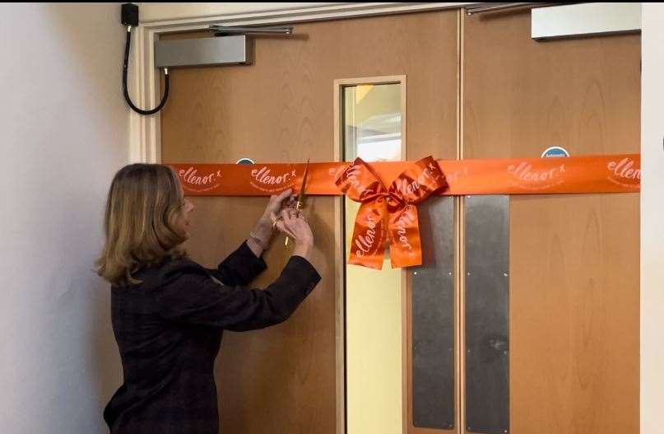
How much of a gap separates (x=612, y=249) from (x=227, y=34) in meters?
1.21

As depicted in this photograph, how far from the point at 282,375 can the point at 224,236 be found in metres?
0.44

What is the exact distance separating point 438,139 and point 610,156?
1.41 ft

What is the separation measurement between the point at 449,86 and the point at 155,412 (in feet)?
3.64

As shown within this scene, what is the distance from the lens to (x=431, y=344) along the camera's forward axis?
171cm

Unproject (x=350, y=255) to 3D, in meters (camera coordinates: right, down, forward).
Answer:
(0.05, 0.11, 1.73)

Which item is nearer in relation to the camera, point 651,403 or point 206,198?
point 651,403

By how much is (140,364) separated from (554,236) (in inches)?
42.4

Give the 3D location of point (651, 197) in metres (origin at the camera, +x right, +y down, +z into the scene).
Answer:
(0.69, -0.04, 1.36)

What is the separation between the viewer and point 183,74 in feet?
6.28

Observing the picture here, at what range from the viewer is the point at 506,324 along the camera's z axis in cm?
165

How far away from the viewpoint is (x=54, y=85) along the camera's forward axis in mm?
1608

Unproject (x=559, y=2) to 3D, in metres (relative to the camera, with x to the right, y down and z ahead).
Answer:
(0.57, -0.53, 1.57)

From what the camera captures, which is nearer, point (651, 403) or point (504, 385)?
point (651, 403)

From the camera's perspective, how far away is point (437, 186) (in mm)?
1633

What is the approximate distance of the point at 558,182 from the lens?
5.22 feet

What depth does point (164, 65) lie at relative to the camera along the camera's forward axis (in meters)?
1.89

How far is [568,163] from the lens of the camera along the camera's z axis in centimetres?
158

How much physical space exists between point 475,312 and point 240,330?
63 cm

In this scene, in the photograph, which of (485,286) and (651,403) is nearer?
(651,403)

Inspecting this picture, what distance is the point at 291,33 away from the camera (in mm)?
1804
